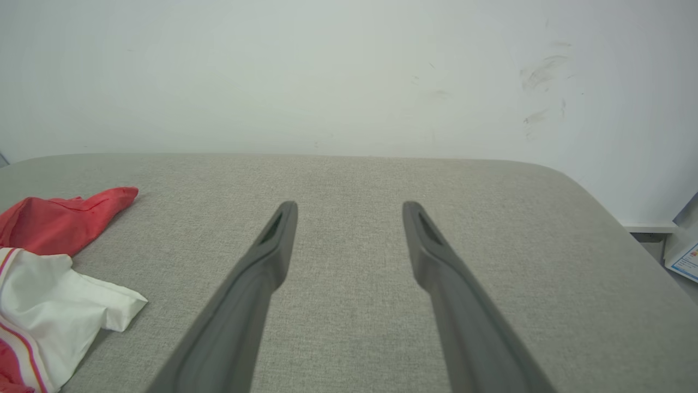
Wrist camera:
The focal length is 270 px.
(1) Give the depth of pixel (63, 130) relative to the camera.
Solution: 66.5 centimeters
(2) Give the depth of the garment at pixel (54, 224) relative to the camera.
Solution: 27.8 centimeters
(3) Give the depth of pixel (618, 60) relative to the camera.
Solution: 48.6 centimeters
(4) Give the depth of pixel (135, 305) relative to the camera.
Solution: 22.9 centimeters
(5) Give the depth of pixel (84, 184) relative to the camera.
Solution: 40.4 centimeters
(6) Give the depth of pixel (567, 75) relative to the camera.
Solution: 51.0 centimeters
